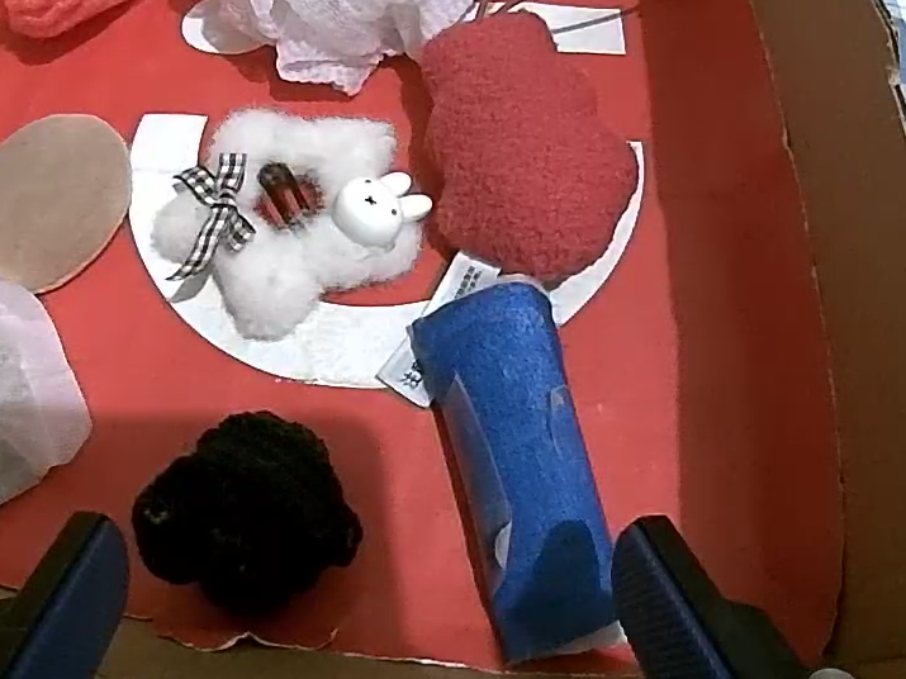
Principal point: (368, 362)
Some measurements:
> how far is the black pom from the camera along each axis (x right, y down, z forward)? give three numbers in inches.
(-0.8, 1.3, 5.3)
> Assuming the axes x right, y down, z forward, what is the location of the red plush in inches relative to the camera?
(1.3, -1.4, 6.4)
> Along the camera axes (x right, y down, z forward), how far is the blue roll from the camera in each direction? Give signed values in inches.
(1.1, 1.1, 5.6)
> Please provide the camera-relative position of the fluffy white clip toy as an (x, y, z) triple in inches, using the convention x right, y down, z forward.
(-0.6, -0.7, 6.9)
